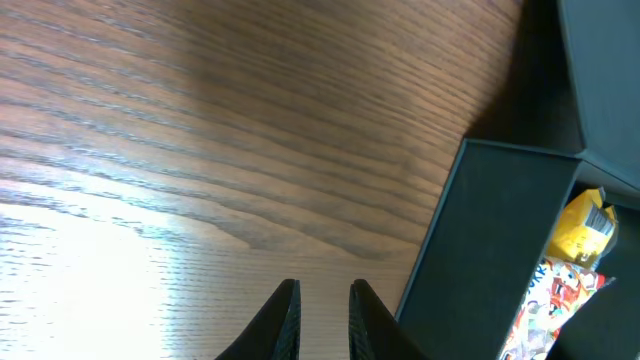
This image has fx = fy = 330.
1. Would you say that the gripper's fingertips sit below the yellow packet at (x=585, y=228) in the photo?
Yes.
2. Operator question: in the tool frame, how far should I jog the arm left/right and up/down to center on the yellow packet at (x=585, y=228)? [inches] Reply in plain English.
To line the gripper up with the yellow packet at (x=585, y=228) in its own frame, it should move 8.0 inches right and 2.8 inches down.
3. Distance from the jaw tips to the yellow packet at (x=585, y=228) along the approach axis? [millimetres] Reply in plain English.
Along where the gripper points, the separation between its tips and the yellow packet at (x=585, y=228) is 138 millimetres.
